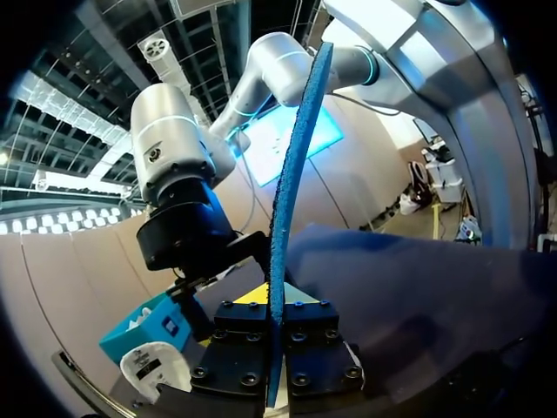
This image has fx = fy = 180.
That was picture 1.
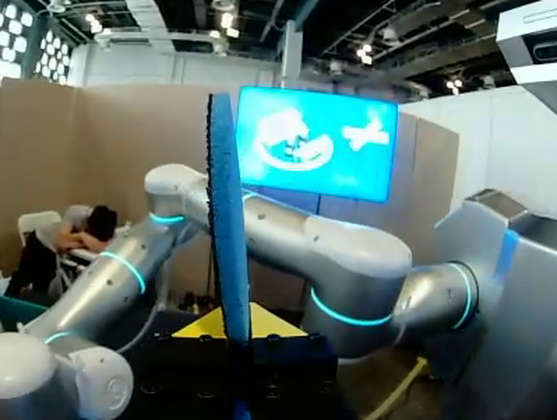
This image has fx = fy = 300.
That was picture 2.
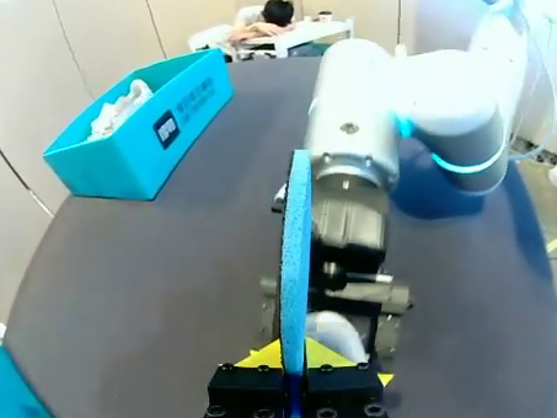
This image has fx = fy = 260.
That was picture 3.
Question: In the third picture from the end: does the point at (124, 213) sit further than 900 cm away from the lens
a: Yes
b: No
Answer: b

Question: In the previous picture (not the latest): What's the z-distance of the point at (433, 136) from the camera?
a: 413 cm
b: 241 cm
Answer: b

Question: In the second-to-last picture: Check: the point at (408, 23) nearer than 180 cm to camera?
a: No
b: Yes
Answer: a

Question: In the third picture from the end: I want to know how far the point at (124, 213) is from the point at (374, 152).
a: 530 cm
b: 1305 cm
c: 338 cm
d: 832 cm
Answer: d

